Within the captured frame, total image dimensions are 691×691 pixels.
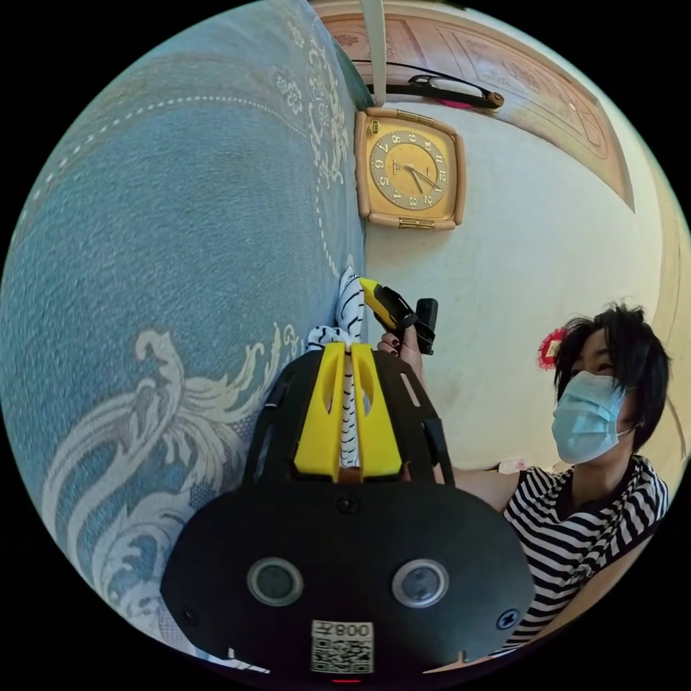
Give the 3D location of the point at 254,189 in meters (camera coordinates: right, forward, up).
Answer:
(-0.051, 0.082, 0.088)

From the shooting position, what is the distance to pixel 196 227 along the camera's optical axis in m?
0.05

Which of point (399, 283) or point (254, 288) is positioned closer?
point (254, 288)

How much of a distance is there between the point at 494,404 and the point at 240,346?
4.847 ft

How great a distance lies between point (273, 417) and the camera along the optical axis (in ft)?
0.25

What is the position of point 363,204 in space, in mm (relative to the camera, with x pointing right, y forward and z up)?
(41, 481, 410)

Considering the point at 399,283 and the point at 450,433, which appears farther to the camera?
the point at 450,433

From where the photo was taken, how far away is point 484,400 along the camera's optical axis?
1.09m

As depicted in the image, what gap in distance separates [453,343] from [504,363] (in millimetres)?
371

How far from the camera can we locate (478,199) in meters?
0.52

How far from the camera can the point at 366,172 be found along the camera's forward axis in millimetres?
433

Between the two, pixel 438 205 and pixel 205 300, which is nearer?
pixel 205 300

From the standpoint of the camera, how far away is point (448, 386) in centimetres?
105.1

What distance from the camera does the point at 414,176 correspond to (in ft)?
1.57

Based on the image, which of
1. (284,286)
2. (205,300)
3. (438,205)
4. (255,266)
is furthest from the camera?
(438,205)

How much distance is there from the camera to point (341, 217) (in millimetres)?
298

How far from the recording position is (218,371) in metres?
0.08

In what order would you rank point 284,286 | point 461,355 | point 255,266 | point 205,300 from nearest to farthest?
1. point 205,300
2. point 255,266
3. point 284,286
4. point 461,355

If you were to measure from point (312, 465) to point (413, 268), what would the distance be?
0.80 m

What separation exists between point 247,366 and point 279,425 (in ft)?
0.14

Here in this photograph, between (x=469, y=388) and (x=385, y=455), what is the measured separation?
1.21m

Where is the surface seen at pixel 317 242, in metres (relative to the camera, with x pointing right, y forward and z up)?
(-0.033, 0.194, 0.114)

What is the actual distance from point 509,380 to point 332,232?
1268 mm
